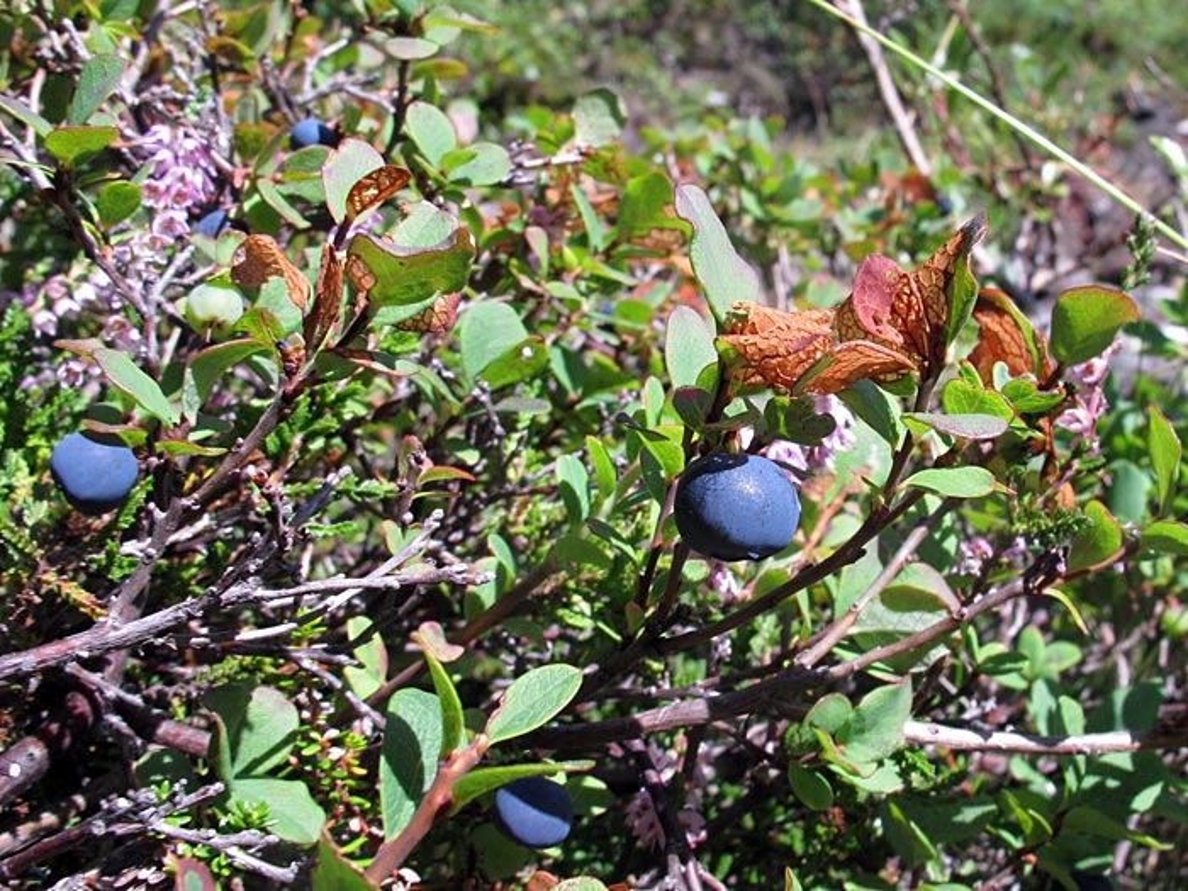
the blueberry at 737,506 how wide
Report lengths in centimeters. Reply in plain English. I'd estimate 1.0 centimeters.
teleop here, will the brown withered leaf at 907,299 fit between the pads at 2 centimeters open? Yes.
Give me the range from the camera to the blueberry at 737,506. Report lengths in centimeters. Reply in plain English. Close to 13.5 centimeters.
